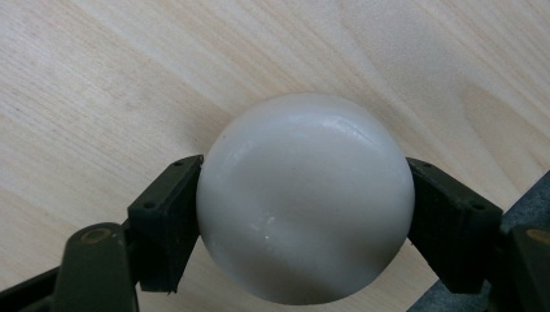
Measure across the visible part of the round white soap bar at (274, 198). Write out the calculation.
Physical span ≈ 6.3 cm
Endpoints: (197, 198), (413, 198)
Span in pixels = 413 - 197 = 216 px
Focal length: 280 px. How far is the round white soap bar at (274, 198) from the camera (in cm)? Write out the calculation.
Depth = focal length * physical span / span in pixels = 280 * 6.3 / 216 = 8.2 cm
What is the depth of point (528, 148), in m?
0.123
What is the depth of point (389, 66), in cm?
11.0
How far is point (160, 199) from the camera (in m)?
0.070
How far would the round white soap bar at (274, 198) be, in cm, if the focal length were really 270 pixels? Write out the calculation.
Depth = focal length * physical span / span in pixels = 270 * 6.3 / 216 = 7.9 cm
